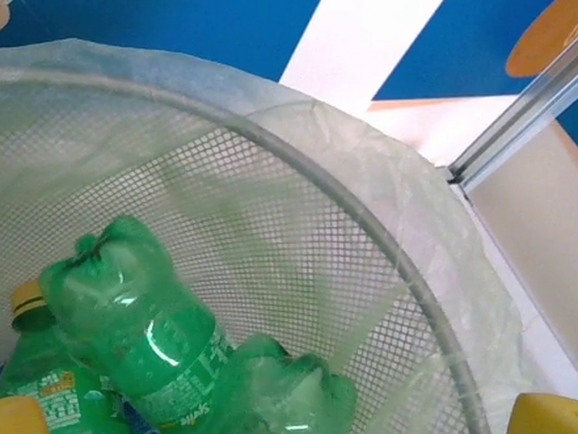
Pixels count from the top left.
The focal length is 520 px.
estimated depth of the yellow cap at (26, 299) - 27.1 cm
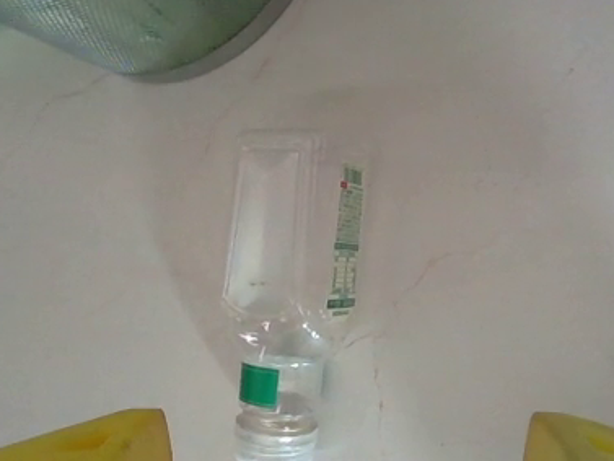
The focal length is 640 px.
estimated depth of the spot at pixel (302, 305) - 31.3 cm
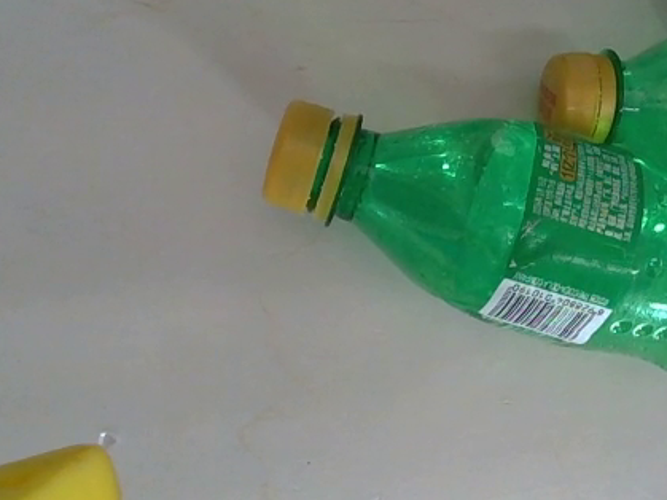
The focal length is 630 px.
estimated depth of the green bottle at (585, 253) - 15.0 cm
